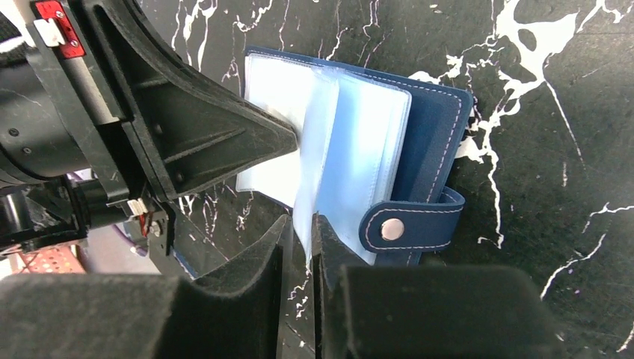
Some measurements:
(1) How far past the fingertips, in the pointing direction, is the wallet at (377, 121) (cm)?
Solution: 2.7
